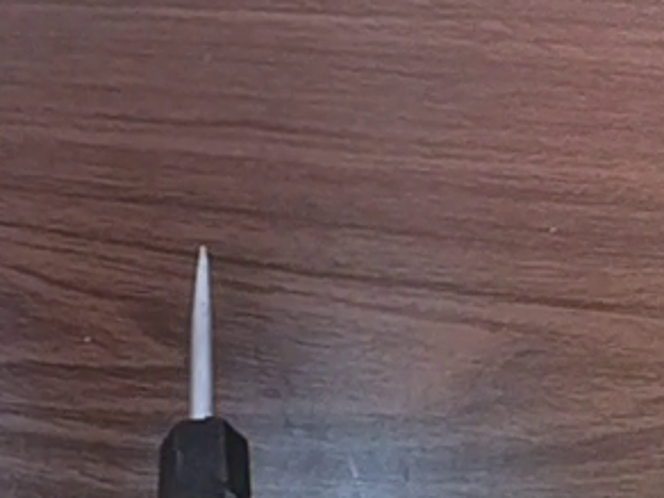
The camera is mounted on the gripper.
Prompt: Does the camera see the point at column 280, row 144 from a shorter distance than the point at column 628, row 483?
Response: No

Prompt: For this image, determine the depth of the point at column 619, row 260. Answer in cm. Reply in plain English.
Response: The camera sees the point at column 619, row 260 at a depth of 16.9 cm.

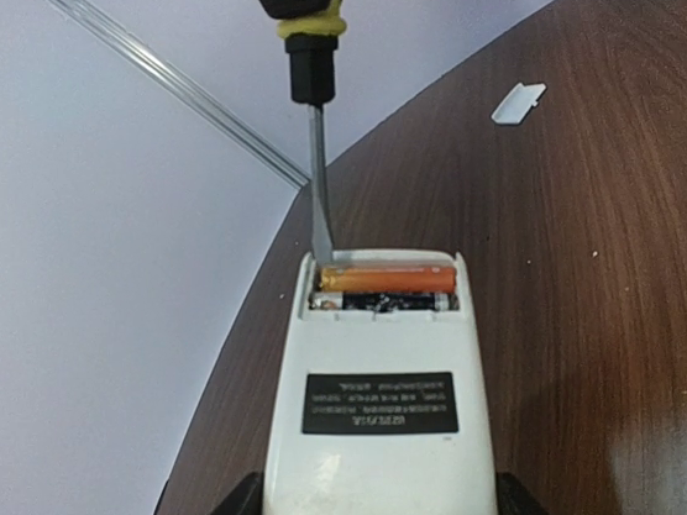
Prompt: Does the camera see the point at column 273, row 237 from a shorter distance than the point at column 461, row 415?
Response: No

Prompt: For this image, determine the depth of the point at column 336, row 337. Answer in cm. Reply in plain English.
Response: The camera sees the point at column 336, row 337 at a depth of 11.0 cm.

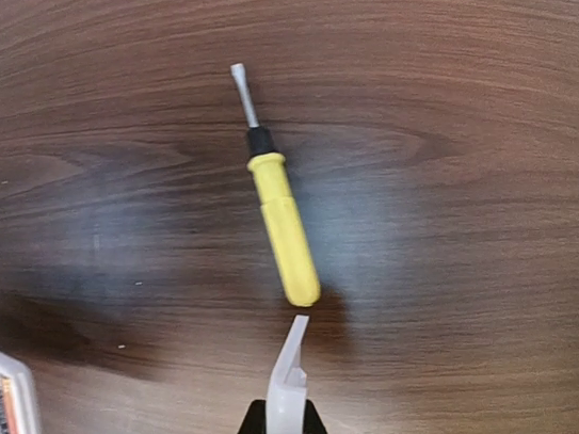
Prompt: For this image, determine the depth of the point at column 534, row 99. Answer in cm. Reply in plain English.
Response: The camera sees the point at column 534, row 99 at a depth of 20.0 cm.

